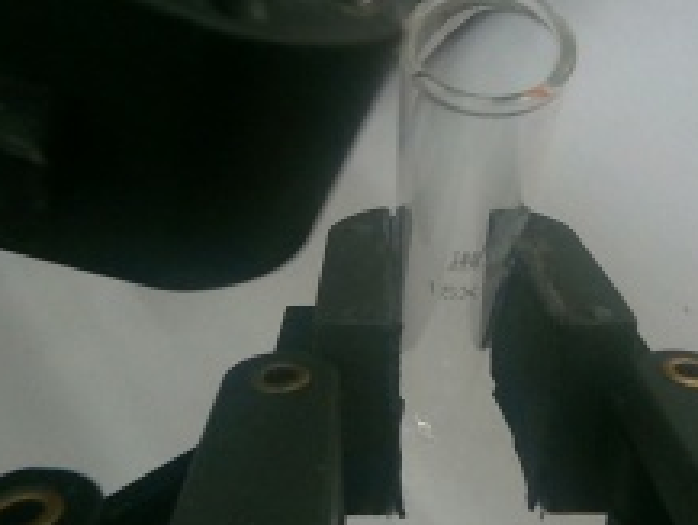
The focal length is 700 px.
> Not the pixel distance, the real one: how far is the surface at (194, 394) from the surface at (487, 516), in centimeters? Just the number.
8.2
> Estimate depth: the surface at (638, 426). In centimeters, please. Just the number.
7.0
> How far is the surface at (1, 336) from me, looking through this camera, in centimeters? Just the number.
20.3
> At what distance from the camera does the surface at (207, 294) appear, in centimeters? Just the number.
20.6
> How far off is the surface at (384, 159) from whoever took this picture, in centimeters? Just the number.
23.4
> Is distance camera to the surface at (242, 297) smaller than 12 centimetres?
No
